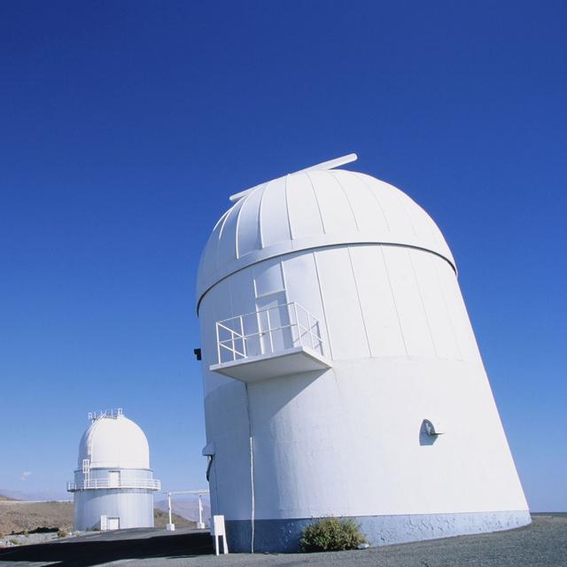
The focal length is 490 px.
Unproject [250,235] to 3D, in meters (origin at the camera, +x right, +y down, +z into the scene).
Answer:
(-0.85, -1.24, 12.71)

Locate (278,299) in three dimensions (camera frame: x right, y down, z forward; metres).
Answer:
(-0.12, 0.39, 11.75)

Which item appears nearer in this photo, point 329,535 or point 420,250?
point 329,535

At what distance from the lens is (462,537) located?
9281mm

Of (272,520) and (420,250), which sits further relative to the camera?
(420,250)

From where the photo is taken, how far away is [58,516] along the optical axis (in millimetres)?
57250

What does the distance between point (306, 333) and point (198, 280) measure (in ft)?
14.8

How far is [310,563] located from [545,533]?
4227 millimetres

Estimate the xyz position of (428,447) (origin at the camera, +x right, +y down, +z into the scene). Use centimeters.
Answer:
(298, 338, 1017)

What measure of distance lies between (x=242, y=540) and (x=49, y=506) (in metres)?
66.8

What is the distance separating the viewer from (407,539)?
943cm

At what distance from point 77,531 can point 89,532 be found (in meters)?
2.79

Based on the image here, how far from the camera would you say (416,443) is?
1019 cm

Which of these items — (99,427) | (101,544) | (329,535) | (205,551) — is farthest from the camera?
(99,427)

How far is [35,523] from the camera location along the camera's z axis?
47.6 meters

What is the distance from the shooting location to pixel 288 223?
1228 cm

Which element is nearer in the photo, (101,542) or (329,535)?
(329,535)

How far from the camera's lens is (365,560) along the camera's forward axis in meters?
7.27

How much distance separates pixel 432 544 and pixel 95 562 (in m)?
7.57

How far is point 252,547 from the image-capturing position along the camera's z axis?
10.6 m

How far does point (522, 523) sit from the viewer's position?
1066 cm

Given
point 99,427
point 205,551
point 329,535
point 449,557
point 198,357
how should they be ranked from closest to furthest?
point 449,557 < point 329,535 < point 205,551 < point 198,357 < point 99,427

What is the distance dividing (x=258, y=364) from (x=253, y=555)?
3.80 meters
